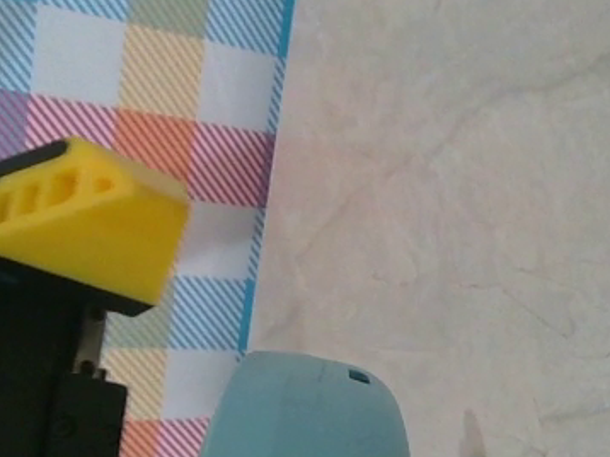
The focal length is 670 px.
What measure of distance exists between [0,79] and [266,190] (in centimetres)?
30.8

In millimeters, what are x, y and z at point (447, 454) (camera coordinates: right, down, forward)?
(94, 149, 436)

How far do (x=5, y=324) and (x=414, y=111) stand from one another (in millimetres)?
380

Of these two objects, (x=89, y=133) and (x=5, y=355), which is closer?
(x=5, y=355)

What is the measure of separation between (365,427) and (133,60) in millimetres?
689

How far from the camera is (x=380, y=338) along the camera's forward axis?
51.7 cm

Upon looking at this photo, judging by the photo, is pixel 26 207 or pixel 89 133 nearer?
pixel 26 207

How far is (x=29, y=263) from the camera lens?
17.7cm

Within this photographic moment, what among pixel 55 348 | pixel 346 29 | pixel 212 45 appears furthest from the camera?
pixel 212 45

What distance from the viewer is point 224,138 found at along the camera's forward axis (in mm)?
768

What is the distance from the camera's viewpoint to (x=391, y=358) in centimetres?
50.3

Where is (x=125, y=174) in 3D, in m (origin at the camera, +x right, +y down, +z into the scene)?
(-0.041, -0.012, 0.152)

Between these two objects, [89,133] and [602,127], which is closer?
[602,127]

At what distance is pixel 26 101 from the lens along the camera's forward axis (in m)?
0.670

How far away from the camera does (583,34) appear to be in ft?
1.240

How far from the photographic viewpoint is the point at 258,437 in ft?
0.256

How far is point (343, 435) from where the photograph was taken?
0.266 ft

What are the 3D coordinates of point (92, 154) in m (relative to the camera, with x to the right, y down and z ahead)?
(-0.051, -0.018, 0.162)

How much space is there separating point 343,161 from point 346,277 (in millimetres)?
103

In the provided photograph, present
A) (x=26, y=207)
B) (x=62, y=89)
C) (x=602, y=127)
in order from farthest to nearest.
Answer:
(x=62, y=89) → (x=602, y=127) → (x=26, y=207)

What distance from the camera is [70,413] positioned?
19.3cm

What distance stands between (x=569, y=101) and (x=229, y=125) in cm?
45.4

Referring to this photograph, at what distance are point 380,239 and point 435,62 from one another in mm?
137
